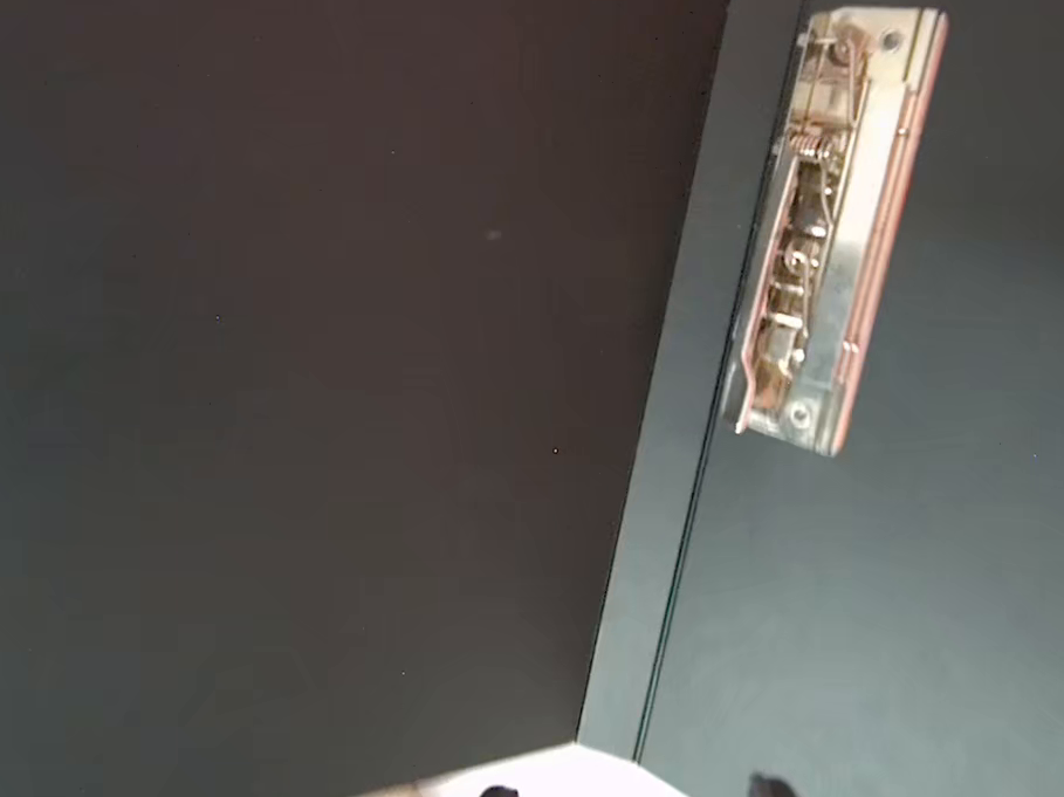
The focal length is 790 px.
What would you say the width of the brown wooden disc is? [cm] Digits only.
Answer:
Brown wooden disc not found
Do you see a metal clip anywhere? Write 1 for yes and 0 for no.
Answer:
1
